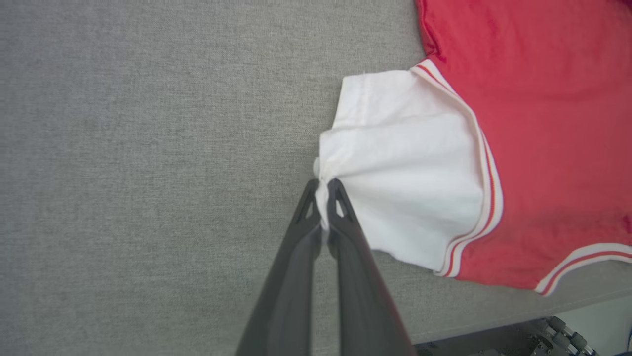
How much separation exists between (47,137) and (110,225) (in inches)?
2.31

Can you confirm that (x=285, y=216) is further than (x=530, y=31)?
No

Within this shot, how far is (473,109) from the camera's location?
17.8cm

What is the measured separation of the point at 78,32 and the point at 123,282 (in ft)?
0.477

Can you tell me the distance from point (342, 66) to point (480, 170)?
0.117 meters

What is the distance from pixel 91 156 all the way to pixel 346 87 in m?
0.151

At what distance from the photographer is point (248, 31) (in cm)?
15.1

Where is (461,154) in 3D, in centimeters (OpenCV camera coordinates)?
(9.8, -1.1, 16.0)

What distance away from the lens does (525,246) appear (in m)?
0.177

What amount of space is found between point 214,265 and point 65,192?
0.088m

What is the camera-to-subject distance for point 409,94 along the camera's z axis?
0.541ft

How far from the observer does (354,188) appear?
0.140 m

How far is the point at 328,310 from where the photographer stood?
15.2 cm

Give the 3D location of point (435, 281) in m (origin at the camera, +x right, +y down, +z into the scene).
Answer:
(0.083, 0.076, 0.164)

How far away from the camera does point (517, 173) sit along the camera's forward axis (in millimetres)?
179

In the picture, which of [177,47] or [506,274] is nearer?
[177,47]

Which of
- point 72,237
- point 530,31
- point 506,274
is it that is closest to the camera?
point 72,237

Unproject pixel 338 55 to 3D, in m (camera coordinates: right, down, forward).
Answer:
(0.016, -0.078, 0.161)

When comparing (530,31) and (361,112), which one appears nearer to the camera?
(361,112)

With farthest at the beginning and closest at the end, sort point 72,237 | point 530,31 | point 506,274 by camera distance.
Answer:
point 530,31 → point 506,274 → point 72,237

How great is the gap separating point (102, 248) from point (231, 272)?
2.71 inches

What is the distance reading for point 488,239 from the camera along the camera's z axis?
6.63 inches

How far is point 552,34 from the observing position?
206 millimetres
